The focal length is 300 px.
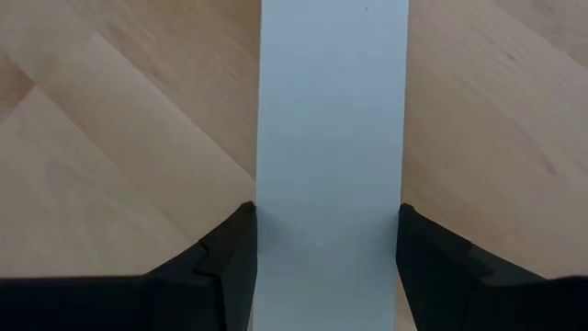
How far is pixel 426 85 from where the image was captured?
0.139 meters

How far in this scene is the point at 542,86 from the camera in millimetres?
131

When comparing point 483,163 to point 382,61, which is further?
point 483,163

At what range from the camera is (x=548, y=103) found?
13.0 centimetres

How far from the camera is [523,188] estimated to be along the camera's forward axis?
129mm

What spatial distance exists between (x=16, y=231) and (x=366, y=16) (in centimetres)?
20.9

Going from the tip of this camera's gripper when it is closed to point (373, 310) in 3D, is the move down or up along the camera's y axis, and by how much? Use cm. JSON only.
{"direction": "down", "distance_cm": 3.1}

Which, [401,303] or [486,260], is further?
[401,303]

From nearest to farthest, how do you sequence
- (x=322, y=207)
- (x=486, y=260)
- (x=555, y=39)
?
(x=486, y=260) → (x=322, y=207) → (x=555, y=39)

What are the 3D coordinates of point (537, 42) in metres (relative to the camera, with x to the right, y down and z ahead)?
(0.108, -0.055, 0.133)

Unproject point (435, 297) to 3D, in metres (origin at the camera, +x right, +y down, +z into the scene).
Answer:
(0.036, 0.033, 0.076)

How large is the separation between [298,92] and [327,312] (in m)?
0.076

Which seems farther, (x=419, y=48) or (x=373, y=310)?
(x=419, y=48)

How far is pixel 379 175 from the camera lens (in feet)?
0.325

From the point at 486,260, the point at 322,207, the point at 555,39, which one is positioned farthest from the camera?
the point at 555,39

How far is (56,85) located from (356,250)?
185 millimetres

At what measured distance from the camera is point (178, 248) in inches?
5.91

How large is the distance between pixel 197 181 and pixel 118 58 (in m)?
0.084

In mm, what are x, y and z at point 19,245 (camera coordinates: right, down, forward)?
(-152, 43, 164)

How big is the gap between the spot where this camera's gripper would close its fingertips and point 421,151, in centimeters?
6.0

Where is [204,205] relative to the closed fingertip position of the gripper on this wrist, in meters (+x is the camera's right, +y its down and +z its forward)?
(-0.056, 0.001, 0.041)

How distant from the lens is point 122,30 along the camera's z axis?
16.5cm

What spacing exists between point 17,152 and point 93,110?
0.052m

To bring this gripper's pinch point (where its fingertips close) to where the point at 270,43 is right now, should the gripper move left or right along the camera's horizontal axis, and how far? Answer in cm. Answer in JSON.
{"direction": "left", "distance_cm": 1.9}

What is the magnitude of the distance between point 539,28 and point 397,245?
0.400 ft

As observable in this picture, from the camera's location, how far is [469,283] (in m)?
0.062

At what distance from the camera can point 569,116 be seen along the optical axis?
0.129 m
